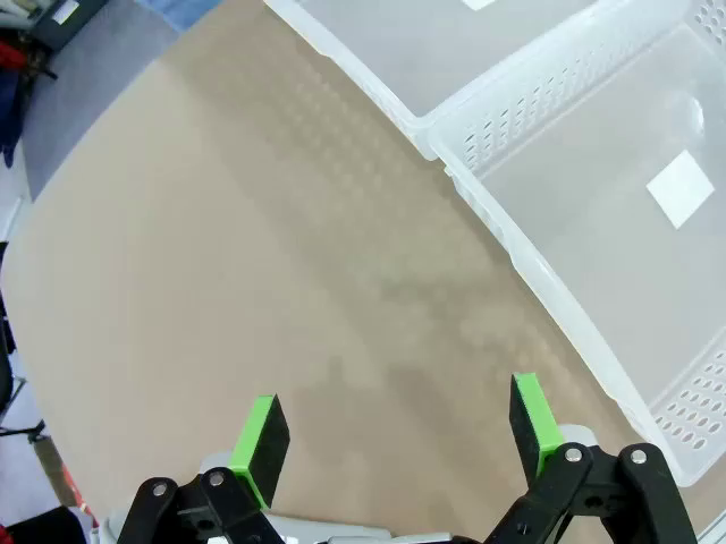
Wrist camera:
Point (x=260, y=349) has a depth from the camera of 26.5 centimetres.
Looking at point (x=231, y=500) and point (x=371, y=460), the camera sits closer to point (x=231, y=500).
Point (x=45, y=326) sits 31.8 centimetres from the camera.
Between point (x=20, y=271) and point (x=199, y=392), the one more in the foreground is point (x=199, y=392).
